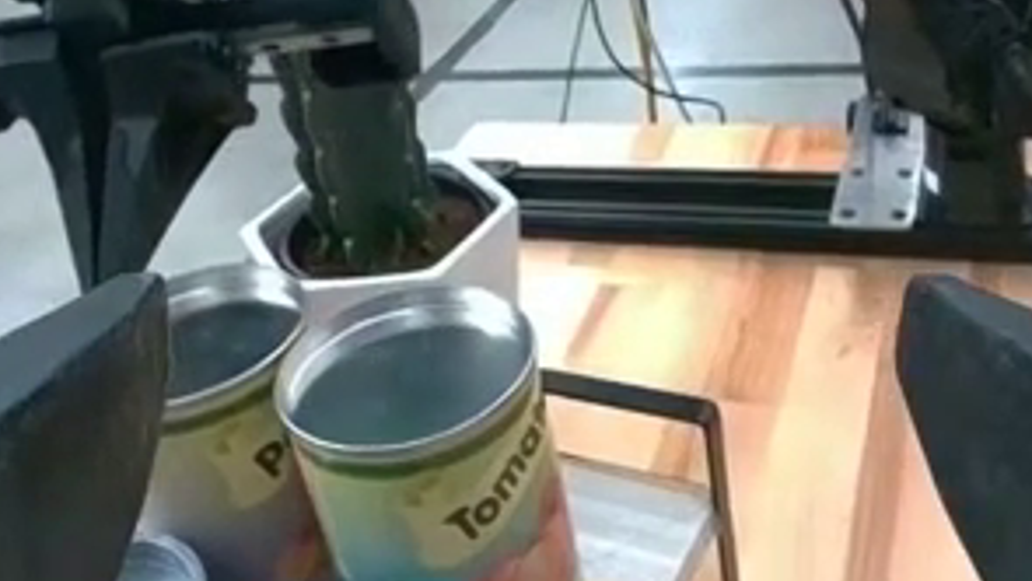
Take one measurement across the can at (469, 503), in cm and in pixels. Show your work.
Physical span ≈ 5.9 cm
Edges: (330, 550), (559, 474)
Span in the image = √((559 - 330)² + (550 - 474)²) = 241 px
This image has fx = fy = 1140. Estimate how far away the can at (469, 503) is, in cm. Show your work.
Depth = focal length · physical span / span in the image = 1140 · 5.9 / 241 = 27.9 cm
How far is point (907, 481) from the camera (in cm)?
53.9
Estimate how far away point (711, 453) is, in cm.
34.6
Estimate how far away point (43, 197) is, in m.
3.24
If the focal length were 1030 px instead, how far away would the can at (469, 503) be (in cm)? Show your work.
Depth = focal length · physical span / span in the image = 1030 · 5.9 / 241 = 25.2 cm
